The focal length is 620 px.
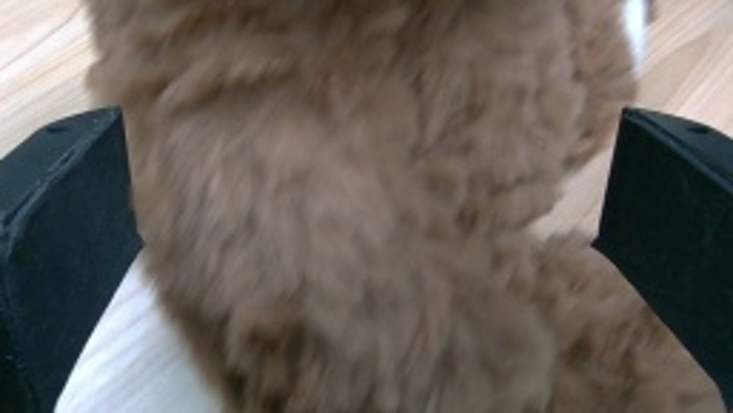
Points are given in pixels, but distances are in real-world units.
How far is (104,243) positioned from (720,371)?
0.083 m

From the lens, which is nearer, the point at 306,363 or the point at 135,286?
the point at 306,363

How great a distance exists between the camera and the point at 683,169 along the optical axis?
0.280 ft

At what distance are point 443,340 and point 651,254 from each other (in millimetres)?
35

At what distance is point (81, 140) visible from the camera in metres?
0.081

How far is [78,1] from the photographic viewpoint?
29.3 cm

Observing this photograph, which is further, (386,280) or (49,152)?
(386,280)

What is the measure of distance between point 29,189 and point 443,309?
0.066 m

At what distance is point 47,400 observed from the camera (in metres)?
0.074

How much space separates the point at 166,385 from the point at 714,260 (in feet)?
0.521

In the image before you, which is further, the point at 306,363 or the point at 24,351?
the point at 306,363

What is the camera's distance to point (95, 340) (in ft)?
0.644

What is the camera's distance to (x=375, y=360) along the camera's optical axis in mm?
100

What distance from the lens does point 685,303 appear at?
8.7 cm

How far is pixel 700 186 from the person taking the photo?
83 mm

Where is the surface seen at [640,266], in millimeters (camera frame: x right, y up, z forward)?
(41, -9, 96)

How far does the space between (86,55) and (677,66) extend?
0.268m

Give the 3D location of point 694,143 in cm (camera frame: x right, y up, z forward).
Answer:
(4.5, 0.9, 8.6)

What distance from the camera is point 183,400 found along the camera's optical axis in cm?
18.8

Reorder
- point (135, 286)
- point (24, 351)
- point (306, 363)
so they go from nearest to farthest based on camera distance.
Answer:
1. point (24, 351)
2. point (306, 363)
3. point (135, 286)

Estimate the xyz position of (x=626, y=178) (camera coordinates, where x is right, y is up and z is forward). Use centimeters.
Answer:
(4.0, 0.5, 9.8)

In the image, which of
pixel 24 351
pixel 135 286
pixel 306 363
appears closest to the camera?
pixel 24 351
